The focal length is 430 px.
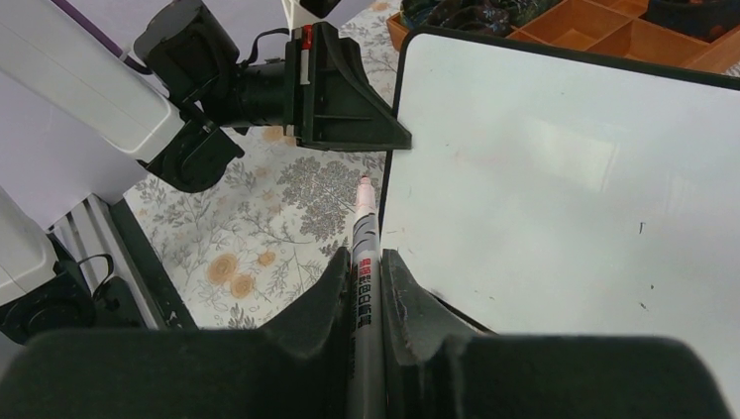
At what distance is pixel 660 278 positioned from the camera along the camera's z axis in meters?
0.237

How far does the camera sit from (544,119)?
25.9 cm

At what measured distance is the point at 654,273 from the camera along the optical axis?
9.40 inches

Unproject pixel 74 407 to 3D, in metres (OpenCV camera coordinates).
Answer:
(-0.022, 0.014, 0.031)

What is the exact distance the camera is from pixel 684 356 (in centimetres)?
3.3

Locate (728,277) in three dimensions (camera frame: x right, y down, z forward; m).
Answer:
(0.182, 0.035, 0.214)

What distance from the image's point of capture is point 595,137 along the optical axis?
24.1cm

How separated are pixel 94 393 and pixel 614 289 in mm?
283

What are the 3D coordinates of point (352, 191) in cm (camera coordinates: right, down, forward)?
(-2.1, -2.1, 49.6)

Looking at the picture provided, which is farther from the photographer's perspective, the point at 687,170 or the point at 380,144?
the point at 380,144

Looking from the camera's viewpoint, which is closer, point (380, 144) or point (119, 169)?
point (380, 144)

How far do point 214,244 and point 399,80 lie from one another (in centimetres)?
31.4

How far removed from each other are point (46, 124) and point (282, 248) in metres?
0.386

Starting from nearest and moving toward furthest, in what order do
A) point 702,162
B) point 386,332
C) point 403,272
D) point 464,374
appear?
1. point 464,374
2. point 386,332
3. point 403,272
4. point 702,162

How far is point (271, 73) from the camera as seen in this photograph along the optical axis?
1.189 ft

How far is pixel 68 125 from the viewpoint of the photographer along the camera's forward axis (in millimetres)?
590

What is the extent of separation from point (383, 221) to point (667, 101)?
0.232 m

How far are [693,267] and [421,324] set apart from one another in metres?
0.214

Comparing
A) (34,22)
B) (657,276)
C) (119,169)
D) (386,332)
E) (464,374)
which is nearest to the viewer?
(464,374)

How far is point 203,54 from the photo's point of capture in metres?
0.347

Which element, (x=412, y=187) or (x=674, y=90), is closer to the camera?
(x=674, y=90)

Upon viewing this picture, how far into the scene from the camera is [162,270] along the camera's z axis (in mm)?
520

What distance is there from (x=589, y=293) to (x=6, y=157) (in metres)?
0.698
